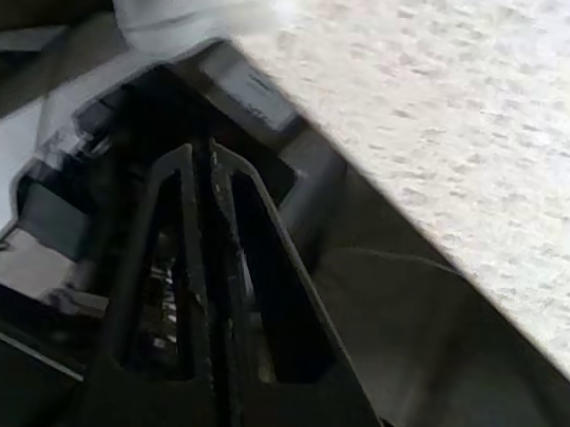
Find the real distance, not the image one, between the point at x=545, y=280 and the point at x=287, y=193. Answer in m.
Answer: ~0.691 m
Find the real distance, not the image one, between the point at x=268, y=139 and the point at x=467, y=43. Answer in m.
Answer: ~0.704 m
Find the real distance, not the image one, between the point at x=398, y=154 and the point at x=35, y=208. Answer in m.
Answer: ~0.902 m
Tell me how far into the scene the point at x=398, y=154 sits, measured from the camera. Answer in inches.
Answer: The point at x=398, y=154 sits about 8.1 in away.
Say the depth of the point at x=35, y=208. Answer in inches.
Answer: Approximately 39.6 in.
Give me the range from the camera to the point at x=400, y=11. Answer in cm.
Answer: 17.9 cm or so.
